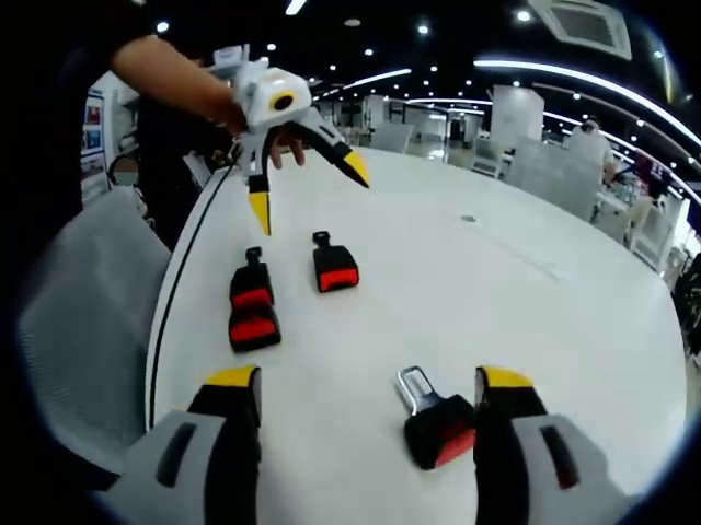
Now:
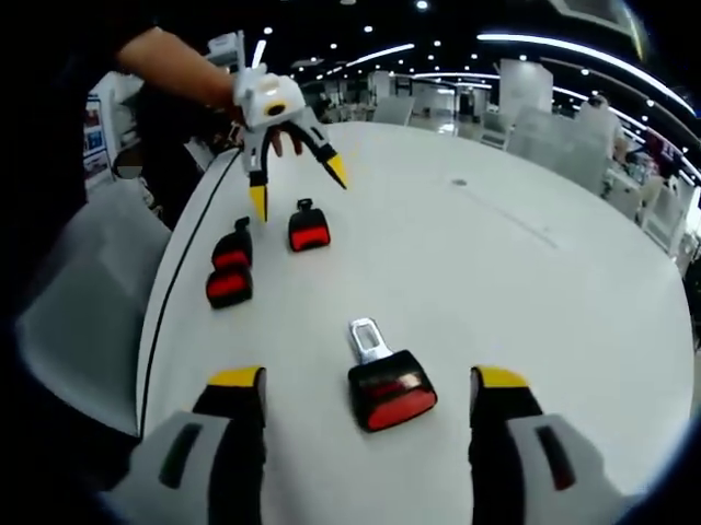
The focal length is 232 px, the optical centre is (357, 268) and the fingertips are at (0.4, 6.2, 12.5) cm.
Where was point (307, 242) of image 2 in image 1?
[335, 283]
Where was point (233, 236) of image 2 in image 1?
[248, 270]
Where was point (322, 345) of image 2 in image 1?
[370, 395]
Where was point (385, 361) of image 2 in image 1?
[443, 409]
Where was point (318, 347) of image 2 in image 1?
[365, 397]
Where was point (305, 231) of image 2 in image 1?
[332, 271]
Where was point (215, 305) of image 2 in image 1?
[238, 349]
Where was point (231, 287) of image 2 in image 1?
[258, 331]
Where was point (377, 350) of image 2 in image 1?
[427, 397]
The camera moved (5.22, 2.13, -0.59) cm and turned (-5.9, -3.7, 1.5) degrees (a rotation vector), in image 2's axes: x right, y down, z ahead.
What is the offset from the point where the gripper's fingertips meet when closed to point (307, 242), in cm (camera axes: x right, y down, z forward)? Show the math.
Match in image 1: (335, 283)
Lens distortion: small
Without the rotation = (335, 283) rotated by (5.9, 3.7, -1.5) degrees = (350, 259)
Disparity in x = 350 - 307 = 43 px
Pixels from centre = 350 - 357 = -7 px
Depth = (focal length * move right - pixels from centre * move ahead) / disparity = (232 * 5.22 - (-7) * (-0.59)) / 43 = (1211.04 - 4.13) / 43 = 1206.91 / 43 = 28.1 cm
Right of the camera: about -6.2 cm
Down from the camera: about -3.2 cm
From the fingertips = (right, down, depth) - fingertips = (-6.2, -3.2, 28.1) - (0.4, 6.2, 12.5) = (-6.6, -9.4, 15.6) cm
Would closing now pinch that exact spot? no
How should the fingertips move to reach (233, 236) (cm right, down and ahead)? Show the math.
Match in image 1: (248, 270)
Lens distortion: too large to triangulate
Depth: about 27.4 cm
Right of the camera: about -16.4 cm
Down from the camera: about -4.2 cm
From the fingertips = (right, down, depth) - fingertips = (-16.4, -4.2, 27.4) - (0.4, 6.2, 12.5) = (-16.8, -10.4, 14.9) cm
Would closing now pinch that exact spot? no
